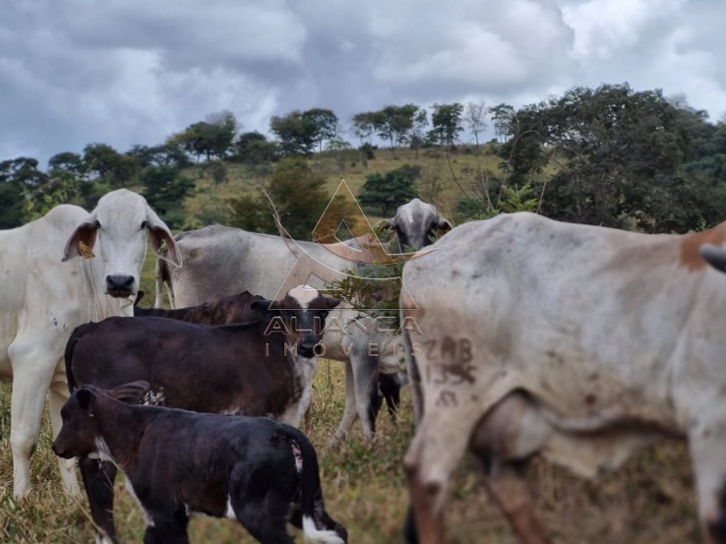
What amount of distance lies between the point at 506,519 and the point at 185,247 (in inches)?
296

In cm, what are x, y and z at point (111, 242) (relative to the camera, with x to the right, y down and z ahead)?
(-173, -20, 712)

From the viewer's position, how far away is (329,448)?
20.7 feet

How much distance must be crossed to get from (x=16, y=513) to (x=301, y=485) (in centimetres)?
310

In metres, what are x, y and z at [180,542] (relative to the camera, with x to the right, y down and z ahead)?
(-0.94, 1.39, 5.31)

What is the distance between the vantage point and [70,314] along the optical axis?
25.5 ft

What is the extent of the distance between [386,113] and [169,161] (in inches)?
576

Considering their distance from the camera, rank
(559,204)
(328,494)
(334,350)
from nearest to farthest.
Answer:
(328,494)
(334,350)
(559,204)

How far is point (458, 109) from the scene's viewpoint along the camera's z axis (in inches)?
1717

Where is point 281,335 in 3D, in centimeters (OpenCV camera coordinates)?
(-54, 43, 694)

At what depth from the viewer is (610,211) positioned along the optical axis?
25.6 metres

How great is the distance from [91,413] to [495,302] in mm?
3412

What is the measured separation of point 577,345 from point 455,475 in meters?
0.56

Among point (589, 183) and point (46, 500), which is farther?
point (589, 183)

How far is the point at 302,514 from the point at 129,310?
3269mm

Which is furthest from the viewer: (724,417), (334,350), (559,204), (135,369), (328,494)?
(559,204)

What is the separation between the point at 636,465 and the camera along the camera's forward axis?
9.78 feet

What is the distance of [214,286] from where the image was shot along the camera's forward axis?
10.2 m

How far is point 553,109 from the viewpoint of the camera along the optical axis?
28918 millimetres

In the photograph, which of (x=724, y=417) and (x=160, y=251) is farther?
(x=160, y=251)

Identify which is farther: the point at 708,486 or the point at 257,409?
the point at 257,409

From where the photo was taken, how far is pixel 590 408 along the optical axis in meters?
3.06

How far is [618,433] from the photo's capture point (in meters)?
3.02
